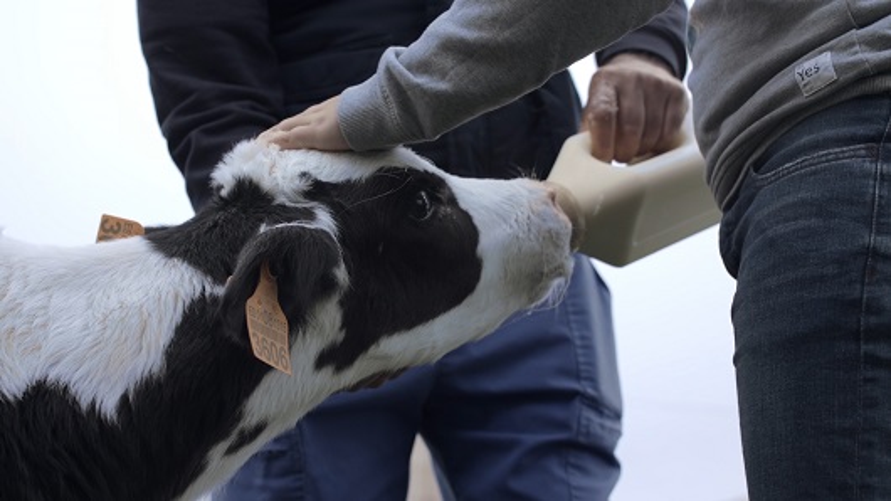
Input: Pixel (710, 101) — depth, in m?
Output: 1.18 meters
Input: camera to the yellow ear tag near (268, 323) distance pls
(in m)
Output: 1.28 meters
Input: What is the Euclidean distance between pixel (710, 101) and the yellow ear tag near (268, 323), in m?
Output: 0.35 meters
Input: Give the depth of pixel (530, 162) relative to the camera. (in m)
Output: 1.62 meters
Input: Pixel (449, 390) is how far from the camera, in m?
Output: 1.56 meters
